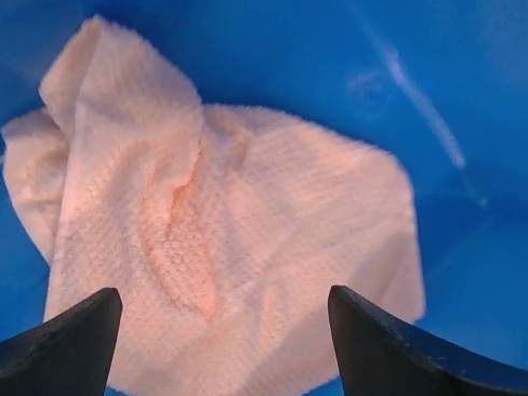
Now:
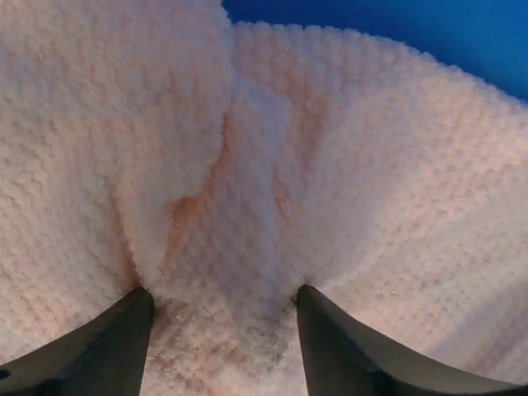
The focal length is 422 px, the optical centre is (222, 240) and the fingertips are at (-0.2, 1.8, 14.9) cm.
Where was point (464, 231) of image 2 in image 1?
[338, 209]
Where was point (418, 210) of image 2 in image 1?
[307, 195]
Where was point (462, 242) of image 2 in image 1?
[340, 217]
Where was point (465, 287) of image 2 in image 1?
[350, 247]
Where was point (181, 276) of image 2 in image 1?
[180, 234]
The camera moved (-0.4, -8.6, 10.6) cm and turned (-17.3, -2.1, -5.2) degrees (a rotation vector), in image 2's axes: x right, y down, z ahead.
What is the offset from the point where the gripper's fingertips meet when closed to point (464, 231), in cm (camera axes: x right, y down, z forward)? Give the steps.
In image 1: (338, 209)
Lens distortion: small
Without the rotation = (338, 209) rotated by (17.3, 2.1, 5.2) degrees = (372, 85)
Parallax in y = 85 - 231 = -146 px
Pixels from centre = 85 - 240 = -155 px
Depth = (focal length · move down - pixels from centre · move ahead) / parallax = (422 · (-8.6) - (-155) · 10.6) / (-146) = (-3629.2 - (-1643)) / (-146) = -1986.2 / (-146) = 13.6 cm
Right of the camera ≈ 8.0 cm
Down from the camera ≈ -0.3 cm
From the fingertips = (right, down, depth) - fingertips = (8.0, -0.3, 13.6) - (-0.2, 1.8, 14.9) = (8.2, -2.1, -1.3) cm
Between the fingers? no
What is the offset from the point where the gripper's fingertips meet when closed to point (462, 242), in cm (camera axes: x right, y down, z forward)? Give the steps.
In image 1: (340, 217)
Lens distortion: small
Without the rotation = (340, 217) rotated by (17.3, 2.1, 5.2) degrees = (373, 95)
Parallax in y = 95 - 242 = -147 px
Pixels from centre = 95 - 240 = -145 px
Depth = (focal length · move down - pixels from centre · move ahead) / parallax = (422 · (-8.6) - (-145) · 10.6) / (-147) = (-3629.2 - (-1537)) / (-147) = -2092.2 / (-147) = 14.2 cm
Right of the camera = (x - centre x) · depth / focal length = (462 - 222) · 14.2 / 422 = 8.1 cm
Down from the camera = (y - centre y) · depth / focal length = (242 - 240) · 14.2 / 422 = 0.1 cm
From the fingertips = (right, down, depth) - fingertips = (8.1, 0.1, 14.2) - (-0.2, 1.8, 14.9) = (8.3, -1.7, -0.7) cm
Between the fingers? no
